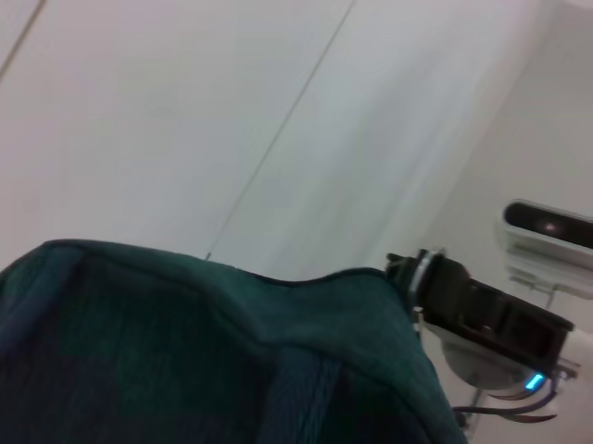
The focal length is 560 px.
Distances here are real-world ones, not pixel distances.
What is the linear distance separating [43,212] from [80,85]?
0.115 metres

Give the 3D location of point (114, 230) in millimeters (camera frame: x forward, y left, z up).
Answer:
(571, 178, -6)

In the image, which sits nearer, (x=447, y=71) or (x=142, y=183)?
(x=142, y=183)

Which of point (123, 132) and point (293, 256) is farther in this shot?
point (293, 256)

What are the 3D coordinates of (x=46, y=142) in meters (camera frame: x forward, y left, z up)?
(0.455, 0.195, 0.066)

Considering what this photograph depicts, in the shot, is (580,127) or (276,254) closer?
(276,254)

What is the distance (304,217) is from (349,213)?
0.620 ft

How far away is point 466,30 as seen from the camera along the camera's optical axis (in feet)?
3.717

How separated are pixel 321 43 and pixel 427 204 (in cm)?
94.1

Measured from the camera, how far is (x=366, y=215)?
1192 millimetres

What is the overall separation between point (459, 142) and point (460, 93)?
244 millimetres

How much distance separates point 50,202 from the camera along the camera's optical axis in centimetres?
48.8

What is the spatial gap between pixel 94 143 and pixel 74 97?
51 millimetres

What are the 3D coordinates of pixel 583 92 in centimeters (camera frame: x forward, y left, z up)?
(172.0, -88.2, 40.0)

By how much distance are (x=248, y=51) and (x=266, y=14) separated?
0.042 m

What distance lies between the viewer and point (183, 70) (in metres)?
0.540

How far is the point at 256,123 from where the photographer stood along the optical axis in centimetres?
68.4

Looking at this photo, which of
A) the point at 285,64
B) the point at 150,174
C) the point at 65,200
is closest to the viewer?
the point at 65,200

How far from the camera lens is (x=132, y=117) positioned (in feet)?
1.697

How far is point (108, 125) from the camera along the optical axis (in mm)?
498

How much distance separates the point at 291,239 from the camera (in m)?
0.934

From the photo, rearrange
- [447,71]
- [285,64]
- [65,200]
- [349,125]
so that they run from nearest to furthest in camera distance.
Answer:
[65,200] < [285,64] < [349,125] < [447,71]

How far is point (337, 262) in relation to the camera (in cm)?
118.5
